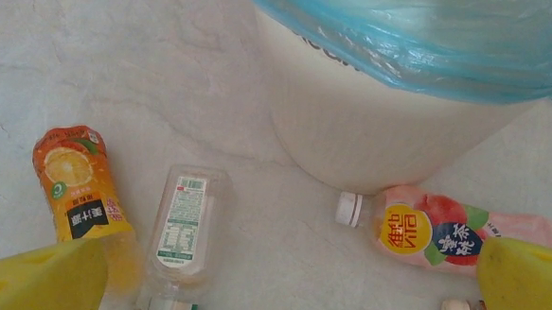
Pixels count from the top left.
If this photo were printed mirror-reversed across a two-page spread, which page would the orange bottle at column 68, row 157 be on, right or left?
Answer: right
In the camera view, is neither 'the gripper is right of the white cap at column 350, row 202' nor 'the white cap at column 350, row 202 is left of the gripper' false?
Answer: no
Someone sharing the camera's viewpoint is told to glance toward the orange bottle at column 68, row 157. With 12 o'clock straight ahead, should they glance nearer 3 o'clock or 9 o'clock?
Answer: 9 o'clock
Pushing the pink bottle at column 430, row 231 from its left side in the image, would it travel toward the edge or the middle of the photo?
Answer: the edge
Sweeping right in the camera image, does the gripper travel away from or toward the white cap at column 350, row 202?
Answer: toward
